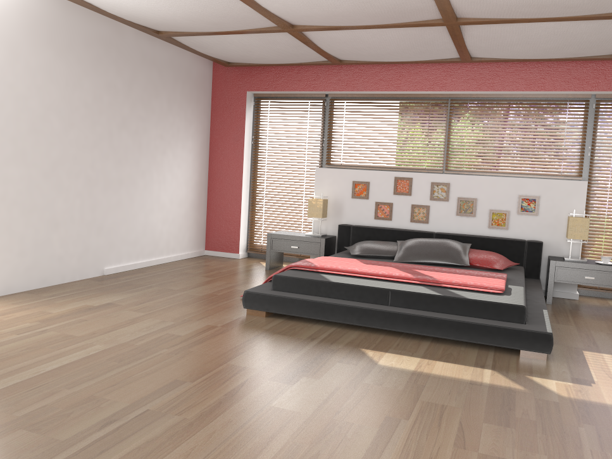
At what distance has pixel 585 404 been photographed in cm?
287

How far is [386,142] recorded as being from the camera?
21.6ft

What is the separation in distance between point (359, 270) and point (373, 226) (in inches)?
70.8

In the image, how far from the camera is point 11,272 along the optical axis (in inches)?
179

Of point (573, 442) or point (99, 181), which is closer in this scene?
point (573, 442)

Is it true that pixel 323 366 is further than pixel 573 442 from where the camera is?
Yes

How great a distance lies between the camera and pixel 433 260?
17.5ft

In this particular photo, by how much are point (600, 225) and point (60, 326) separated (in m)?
5.23

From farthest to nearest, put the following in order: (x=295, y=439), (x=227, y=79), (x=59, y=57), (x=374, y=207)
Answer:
1. (x=227, y=79)
2. (x=374, y=207)
3. (x=59, y=57)
4. (x=295, y=439)

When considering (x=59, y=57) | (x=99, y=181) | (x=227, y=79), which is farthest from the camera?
(x=227, y=79)

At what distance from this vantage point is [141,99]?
5.87 meters

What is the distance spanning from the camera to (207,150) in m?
7.17

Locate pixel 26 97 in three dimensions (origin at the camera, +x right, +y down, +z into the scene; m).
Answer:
(-2.25, -1.06, 4.52)

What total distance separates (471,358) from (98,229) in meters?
3.68

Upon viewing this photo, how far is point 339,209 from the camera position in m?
6.54

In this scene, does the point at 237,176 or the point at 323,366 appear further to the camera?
the point at 237,176

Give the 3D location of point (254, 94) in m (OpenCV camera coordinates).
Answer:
(-0.66, -1.72, 7.11)

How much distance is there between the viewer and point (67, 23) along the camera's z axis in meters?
4.85

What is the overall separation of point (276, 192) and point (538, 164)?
3.07 m

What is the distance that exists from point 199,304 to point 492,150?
368cm

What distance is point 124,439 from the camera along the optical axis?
2.23 metres

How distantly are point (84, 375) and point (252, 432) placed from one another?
1.05 meters

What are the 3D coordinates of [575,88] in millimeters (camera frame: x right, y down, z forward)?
(2730, -1429, 5665)
